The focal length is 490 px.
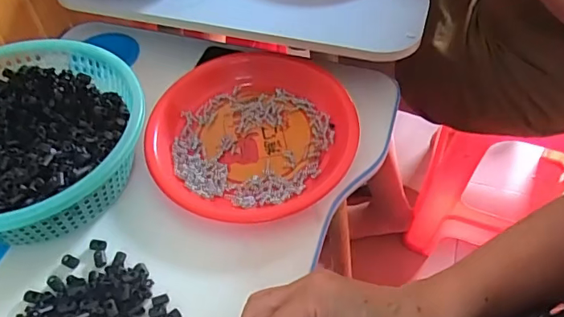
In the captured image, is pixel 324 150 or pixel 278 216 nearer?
pixel 278 216

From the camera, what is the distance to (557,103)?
29.20 inches

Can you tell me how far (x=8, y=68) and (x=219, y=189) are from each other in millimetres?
289

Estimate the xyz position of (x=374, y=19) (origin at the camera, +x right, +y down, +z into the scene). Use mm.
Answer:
(112, -167, 589)

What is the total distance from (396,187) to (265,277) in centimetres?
78.5

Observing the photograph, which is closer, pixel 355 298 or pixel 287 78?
pixel 355 298

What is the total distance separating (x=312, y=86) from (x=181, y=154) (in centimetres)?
17.4

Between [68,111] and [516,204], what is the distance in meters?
1.230

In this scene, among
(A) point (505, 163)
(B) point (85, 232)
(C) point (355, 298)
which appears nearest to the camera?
(C) point (355, 298)

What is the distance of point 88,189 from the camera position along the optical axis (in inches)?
17.46

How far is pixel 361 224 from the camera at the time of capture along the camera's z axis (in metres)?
1.180

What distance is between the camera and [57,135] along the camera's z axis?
544mm

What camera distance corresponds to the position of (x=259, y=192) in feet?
1.674

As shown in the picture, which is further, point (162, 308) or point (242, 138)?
point (242, 138)

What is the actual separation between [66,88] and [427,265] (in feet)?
3.000

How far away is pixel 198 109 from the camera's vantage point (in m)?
0.591

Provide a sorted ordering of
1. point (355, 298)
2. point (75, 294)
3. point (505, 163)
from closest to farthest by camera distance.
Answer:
point (355, 298) < point (75, 294) < point (505, 163)

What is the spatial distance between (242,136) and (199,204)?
4.06 inches

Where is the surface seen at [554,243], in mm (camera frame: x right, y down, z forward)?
(203, 63, 363)

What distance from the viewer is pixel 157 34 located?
2.314 feet

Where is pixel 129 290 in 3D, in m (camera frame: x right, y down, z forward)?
(-0.137, 0.119, 0.441)

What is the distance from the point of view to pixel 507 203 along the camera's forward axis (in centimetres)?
138.2

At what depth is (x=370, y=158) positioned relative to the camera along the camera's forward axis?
0.648 m
